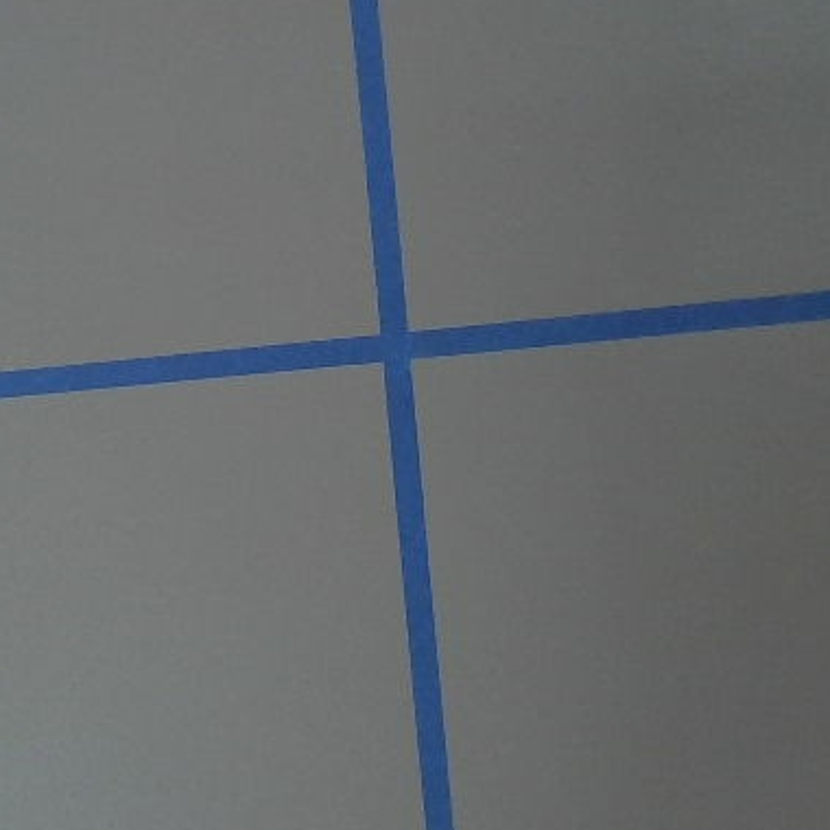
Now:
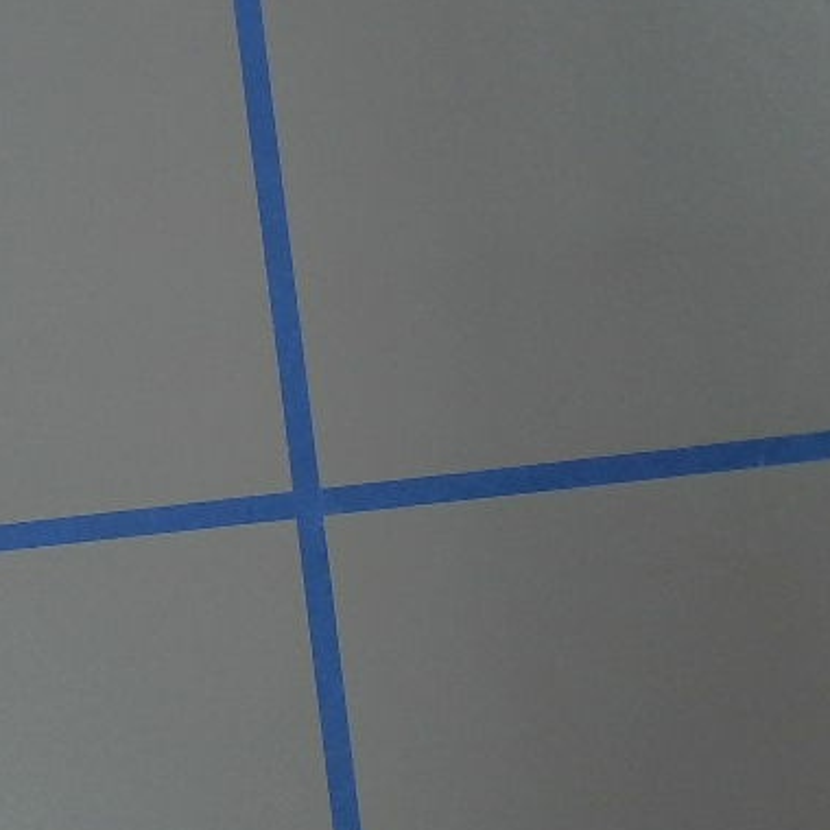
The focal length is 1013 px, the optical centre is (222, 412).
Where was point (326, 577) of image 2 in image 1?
[411, 421]
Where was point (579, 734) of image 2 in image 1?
[662, 582]
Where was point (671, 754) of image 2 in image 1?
[754, 603]
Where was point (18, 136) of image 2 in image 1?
out of view
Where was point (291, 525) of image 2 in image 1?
[378, 368]
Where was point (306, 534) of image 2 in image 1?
[392, 376]
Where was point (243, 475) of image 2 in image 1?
[330, 317]
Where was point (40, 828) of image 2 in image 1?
[117, 665]
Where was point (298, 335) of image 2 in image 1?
[390, 174]
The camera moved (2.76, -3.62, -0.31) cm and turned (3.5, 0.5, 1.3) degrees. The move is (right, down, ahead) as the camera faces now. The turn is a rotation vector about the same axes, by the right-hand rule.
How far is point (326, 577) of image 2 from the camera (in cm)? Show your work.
Same point in image 1: (411, 421)
Lens distortion: small
Without the rotation = (411, 421) rotated by (-3.5, -0.5, -1.3) degrees = (403, 479)
Parallax in y = 479 - 577 = -98 px
Pixels from centre = 479 - 412 = 67 px
Depth = (focal length * move down - pixels from centre * move ahead) / parallax = (1013 * (-3.62) - 67 * (-0.31)) / (-98) = (-3667.06 - (-20.77)) / (-98) = -3646.29 / (-98) = 37.2 cm
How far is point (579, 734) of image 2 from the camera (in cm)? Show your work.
Same point in image 1: (662, 582)
Lens distortion: small
Without the rotation = (662, 582) rotated by (-3.5, -0.5, -1.3) degrees = (661, 636)
Parallax in y = 636 - 734 = -98 px
Pixels from centre = 636 - 412 = 224 px
Depth = (focal length * move down - pixels from centre * move ahead) / parallax = (1013 * (-3.62) - 224 * (-0.31)) / (-98) = (-3667.06 - (-69.44)) / (-98) = -3597.62 / (-98) = 36.7 cm
